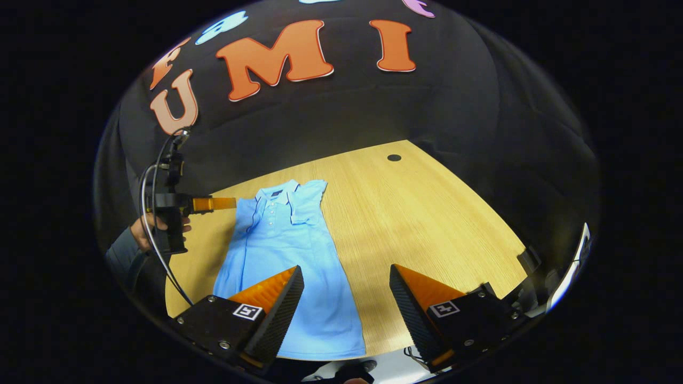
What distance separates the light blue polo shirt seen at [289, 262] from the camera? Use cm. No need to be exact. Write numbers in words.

Thirty-three centimetres.

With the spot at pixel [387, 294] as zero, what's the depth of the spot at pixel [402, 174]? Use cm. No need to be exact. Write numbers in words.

Twenty-six centimetres.

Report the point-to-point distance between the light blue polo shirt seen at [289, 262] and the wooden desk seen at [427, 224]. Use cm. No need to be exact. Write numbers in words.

Thirty-two centimetres.

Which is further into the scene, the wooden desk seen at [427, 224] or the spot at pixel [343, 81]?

The spot at pixel [343, 81].

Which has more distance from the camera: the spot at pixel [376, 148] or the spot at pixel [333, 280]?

The spot at pixel [376, 148].

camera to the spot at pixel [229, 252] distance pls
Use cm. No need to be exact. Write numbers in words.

Thirty-six centimetres.

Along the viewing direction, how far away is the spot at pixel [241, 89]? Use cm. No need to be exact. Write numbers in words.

Thirty-seven centimetres.

